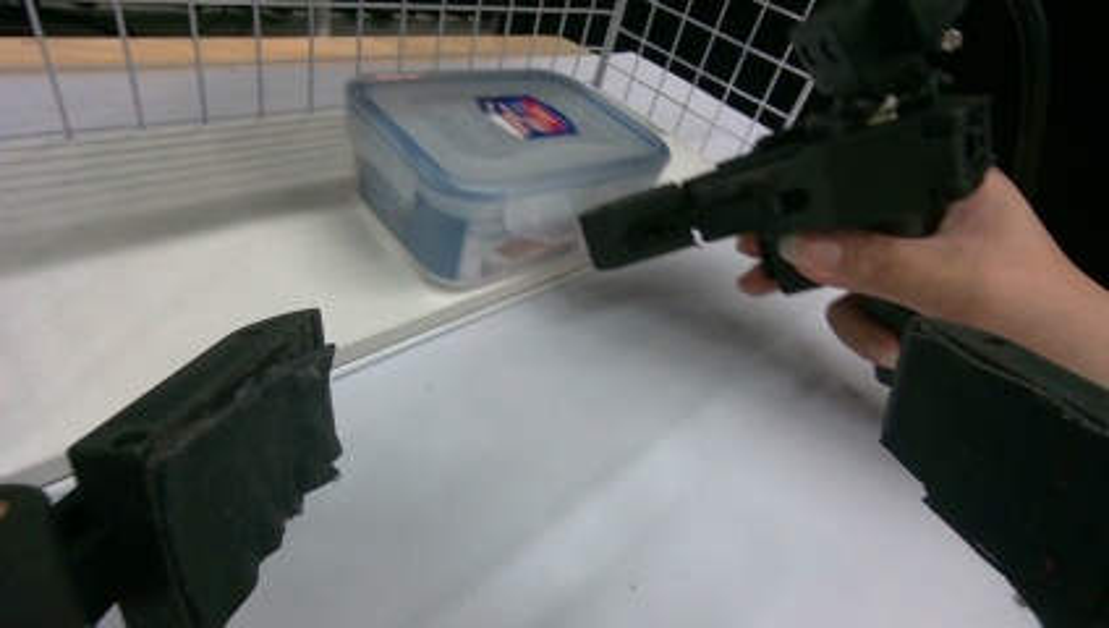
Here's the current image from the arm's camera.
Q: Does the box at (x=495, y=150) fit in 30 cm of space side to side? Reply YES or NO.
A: YES
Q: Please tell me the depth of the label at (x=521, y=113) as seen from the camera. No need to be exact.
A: approximately 24 cm
